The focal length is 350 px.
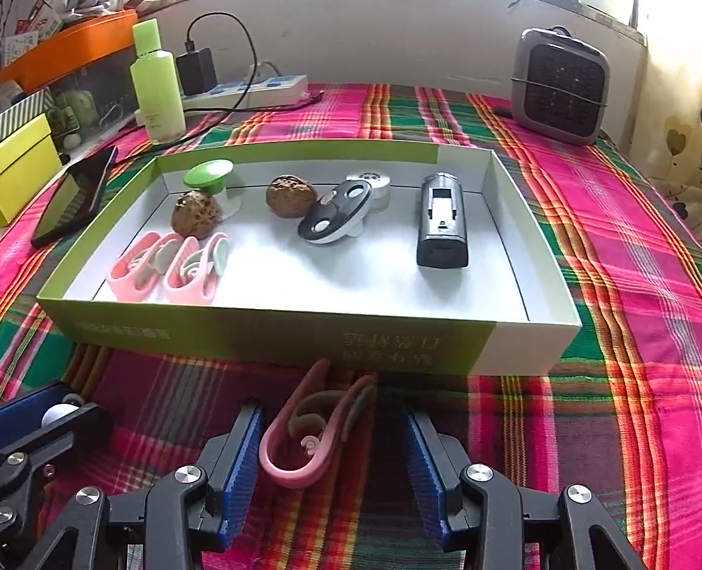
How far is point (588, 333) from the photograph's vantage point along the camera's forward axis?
0.481 feet

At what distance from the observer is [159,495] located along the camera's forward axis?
0.198ft

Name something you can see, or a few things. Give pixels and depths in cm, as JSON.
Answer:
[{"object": "green-topped knob", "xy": [209, 174], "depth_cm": 19.4}, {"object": "black-and-white round gadget", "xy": [335, 214], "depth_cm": 17.9}, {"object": "small grey heater", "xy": [560, 85], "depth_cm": 29.2}, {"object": "black holder", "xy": [441, 228], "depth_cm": 16.7}, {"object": "pink clip", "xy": [311, 433], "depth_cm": 10.9}, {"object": "green-sided shallow box", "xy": [276, 333], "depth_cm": 12.0}]

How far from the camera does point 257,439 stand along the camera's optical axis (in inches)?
3.85

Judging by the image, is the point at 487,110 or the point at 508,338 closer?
the point at 508,338

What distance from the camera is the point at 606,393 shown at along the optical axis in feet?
0.403

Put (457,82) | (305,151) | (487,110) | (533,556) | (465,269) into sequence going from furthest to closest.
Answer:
(457,82)
(487,110)
(305,151)
(465,269)
(533,556)

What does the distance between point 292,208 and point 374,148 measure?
0.068 metres

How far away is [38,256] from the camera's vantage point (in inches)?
8.12

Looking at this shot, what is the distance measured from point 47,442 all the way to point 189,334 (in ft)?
0.237

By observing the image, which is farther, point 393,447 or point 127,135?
point 127,135

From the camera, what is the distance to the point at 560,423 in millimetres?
116

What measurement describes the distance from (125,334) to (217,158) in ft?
0.471

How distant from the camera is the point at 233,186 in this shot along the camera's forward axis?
237 millimetres

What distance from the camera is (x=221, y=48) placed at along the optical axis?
19.54 inches

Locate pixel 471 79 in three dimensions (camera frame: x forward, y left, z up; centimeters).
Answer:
(50.3, -21.0, 35.9)

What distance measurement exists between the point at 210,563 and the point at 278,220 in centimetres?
18.1

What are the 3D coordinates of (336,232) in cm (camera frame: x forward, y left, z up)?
(17.3, 0.7, 2.6)
